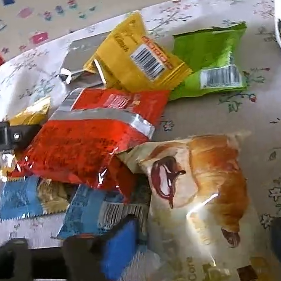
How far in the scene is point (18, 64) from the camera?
0.380m

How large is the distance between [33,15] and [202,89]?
257 millimetres

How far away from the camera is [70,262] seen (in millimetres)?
80

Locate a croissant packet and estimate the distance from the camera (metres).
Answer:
[206, 199], 0.117 metres

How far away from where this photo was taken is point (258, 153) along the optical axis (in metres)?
0.187

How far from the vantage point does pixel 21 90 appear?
33.9 centimetres

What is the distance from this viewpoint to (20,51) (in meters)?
0.401

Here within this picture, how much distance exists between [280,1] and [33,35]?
31.3cm

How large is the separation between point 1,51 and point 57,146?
0.919 feet

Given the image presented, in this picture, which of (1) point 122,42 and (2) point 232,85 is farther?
(1) point 122,42

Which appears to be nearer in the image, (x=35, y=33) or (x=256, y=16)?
(x=256, y=16)

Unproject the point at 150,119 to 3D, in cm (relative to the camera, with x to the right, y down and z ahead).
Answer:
(0.6, -1.4, 20.0)

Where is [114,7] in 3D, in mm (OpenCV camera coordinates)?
(-36, -159, 351)

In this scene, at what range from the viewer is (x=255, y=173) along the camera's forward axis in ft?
0.591

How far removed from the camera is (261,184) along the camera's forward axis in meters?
0.174

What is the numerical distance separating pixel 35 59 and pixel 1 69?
7.0cm

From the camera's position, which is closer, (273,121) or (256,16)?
(273,121)

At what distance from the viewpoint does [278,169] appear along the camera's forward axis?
0.175m
